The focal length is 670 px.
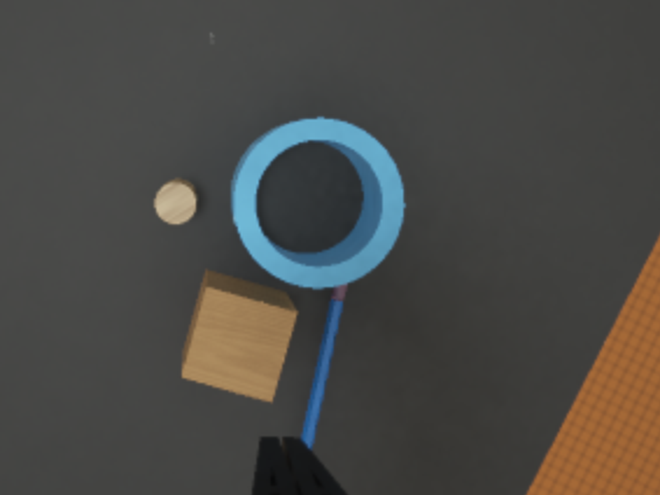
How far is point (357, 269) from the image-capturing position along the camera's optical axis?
41.9 cm

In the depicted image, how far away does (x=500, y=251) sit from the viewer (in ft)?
1.59

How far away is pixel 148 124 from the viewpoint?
1.399ft

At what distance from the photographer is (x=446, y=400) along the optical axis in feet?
1.62

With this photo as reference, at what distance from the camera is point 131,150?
0.43 m

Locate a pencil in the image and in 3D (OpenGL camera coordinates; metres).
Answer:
(323, 365), at (-0.010, -0.074, -0.466)

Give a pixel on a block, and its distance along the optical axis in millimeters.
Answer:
(239,337), 404 millimeters

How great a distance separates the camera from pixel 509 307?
492mm

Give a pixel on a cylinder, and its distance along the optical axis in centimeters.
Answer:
(176, 201), 39.2 centimeters
